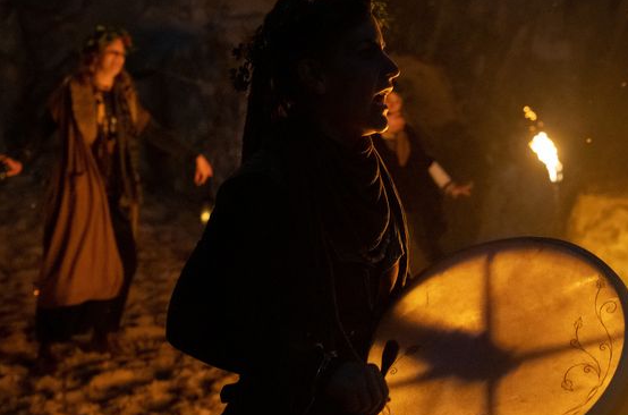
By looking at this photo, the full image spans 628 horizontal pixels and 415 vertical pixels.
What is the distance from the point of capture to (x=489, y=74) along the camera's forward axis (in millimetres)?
7368

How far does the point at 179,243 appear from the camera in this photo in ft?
28.5

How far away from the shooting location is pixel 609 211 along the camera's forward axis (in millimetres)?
6331

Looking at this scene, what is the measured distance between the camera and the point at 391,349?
6.48 feet

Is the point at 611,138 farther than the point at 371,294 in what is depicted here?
Yes

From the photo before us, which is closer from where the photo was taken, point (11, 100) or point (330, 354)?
point (330, 354)

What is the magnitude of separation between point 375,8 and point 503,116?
5027 millimetres

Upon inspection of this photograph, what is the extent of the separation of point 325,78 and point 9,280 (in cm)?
605

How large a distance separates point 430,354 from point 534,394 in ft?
1.03

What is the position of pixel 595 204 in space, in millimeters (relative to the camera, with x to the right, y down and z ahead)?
(2098, -23, 6388)

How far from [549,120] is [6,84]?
7.39m

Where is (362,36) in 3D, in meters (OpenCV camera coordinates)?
(0.12, -0.41, 2.11)

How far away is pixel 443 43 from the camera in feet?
25.4

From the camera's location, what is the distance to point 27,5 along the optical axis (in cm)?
1146

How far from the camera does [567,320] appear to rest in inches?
84.6

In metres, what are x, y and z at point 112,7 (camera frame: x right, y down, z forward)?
(-2.41, -2.40, 10.69)

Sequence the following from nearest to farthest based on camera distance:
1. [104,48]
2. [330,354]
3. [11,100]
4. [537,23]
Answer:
[330,354]
[104,48]
[537,23]
[11,100]

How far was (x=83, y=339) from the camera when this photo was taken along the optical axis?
6.34 m

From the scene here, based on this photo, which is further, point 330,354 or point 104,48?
point 104,48

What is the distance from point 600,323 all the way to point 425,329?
1.49ft

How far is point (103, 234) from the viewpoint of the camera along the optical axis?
5.88 meters

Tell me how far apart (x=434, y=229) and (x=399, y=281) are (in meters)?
4.74

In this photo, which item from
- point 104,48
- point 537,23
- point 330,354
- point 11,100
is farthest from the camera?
point 11,100
